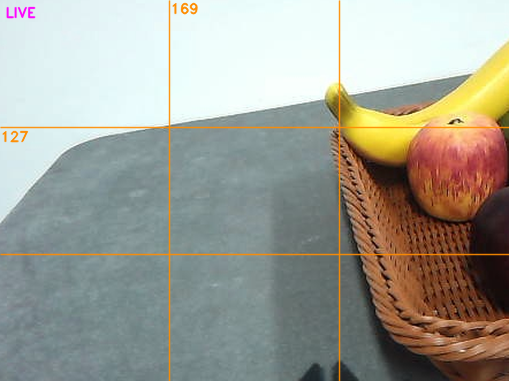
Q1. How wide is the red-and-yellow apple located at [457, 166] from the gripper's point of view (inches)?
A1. 2.7 inches or so.

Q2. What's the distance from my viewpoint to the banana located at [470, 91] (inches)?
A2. Estimated at 16.0 inches.

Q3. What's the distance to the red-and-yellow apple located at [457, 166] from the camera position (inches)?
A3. It's roughly 13.5 inches from the lens.

